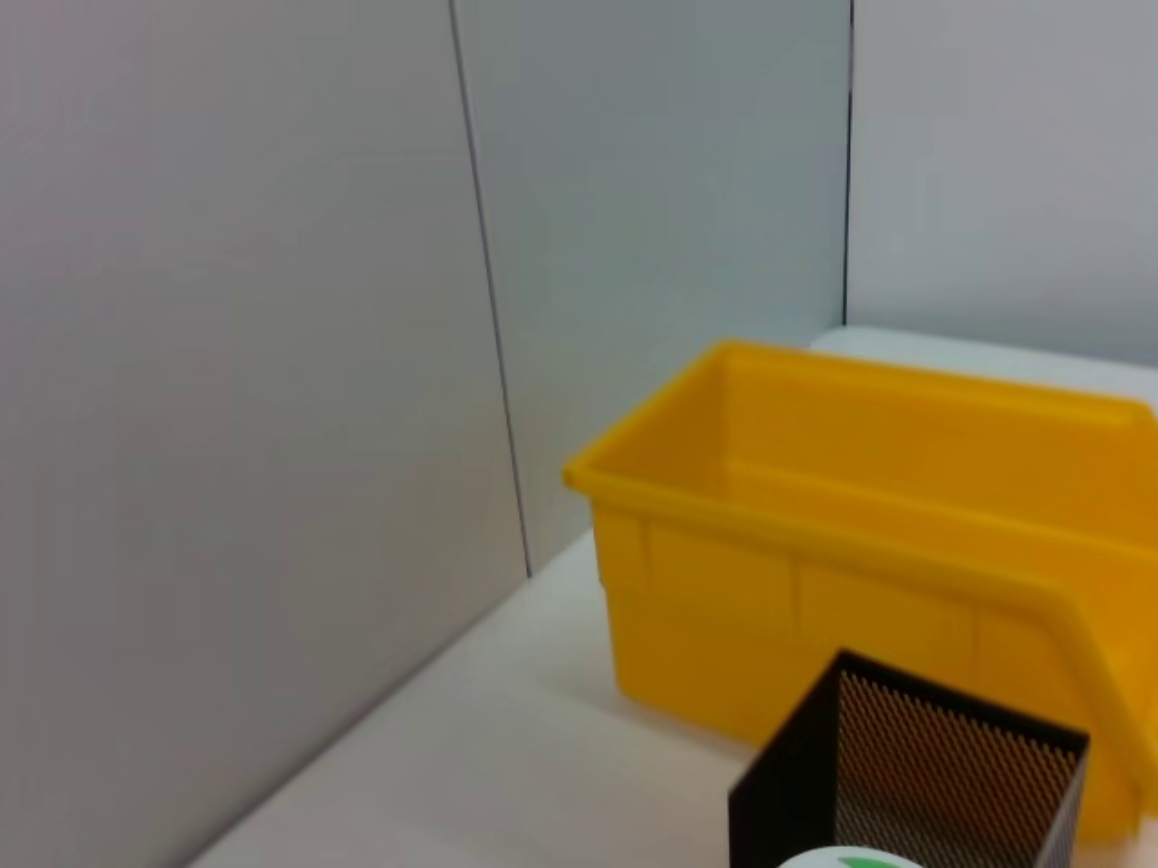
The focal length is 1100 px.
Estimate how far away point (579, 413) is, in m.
0.583
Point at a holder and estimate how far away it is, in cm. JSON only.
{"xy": [923, 778], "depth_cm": 33.2}
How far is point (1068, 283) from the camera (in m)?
0.802
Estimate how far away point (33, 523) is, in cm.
35.3
